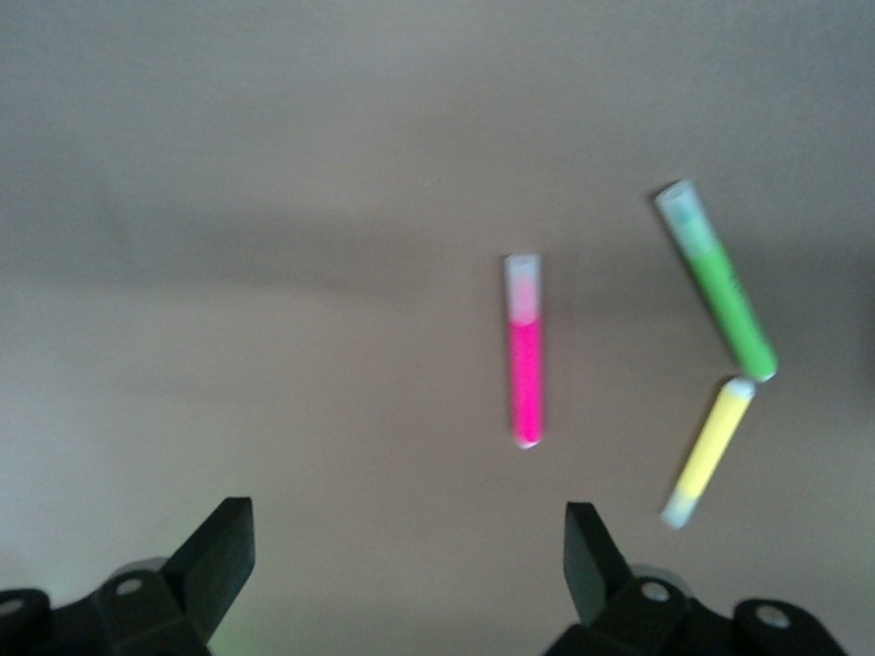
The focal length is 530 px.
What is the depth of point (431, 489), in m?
0.383
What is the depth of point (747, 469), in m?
0.354
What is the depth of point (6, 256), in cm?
28.6
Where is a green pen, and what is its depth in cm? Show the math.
Position in the image: (678, 204)
Endpoints: (703, 290), (734, 275)
Apparent span = √((734 - 703)² + (290 - 275)²) = 34 px
Real span ≈ 1.6 cm
Distance from the camera = focal length · real span / apparent span = 530 · 1.6 / 34 = 24.9 cm
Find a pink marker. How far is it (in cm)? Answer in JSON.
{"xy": [521, 267], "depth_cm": 27.0}
